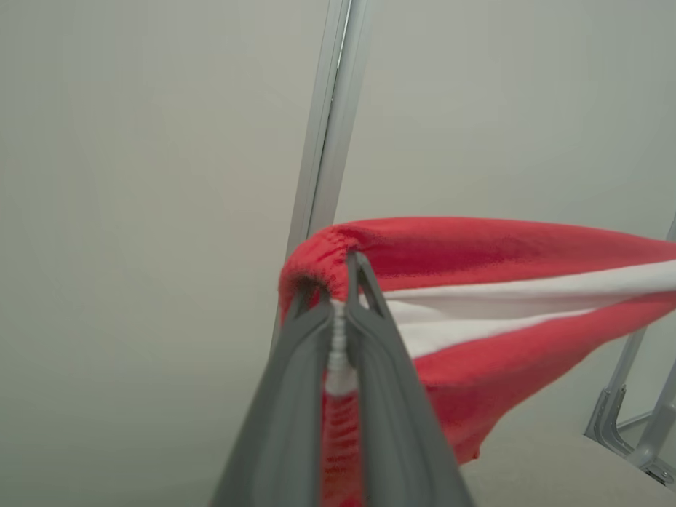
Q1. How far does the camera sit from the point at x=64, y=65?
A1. ~39.8 cm

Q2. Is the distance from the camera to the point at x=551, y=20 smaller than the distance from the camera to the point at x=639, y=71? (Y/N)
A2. Y

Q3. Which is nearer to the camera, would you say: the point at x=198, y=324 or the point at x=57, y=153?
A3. The point at x=57, y=153

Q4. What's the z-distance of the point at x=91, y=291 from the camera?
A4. ~46.8 cm

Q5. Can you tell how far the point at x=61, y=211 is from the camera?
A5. ~43.4 cm

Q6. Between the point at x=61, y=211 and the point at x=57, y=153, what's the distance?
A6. ~6.9 cm

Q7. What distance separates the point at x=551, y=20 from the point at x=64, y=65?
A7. ~79.4 cm

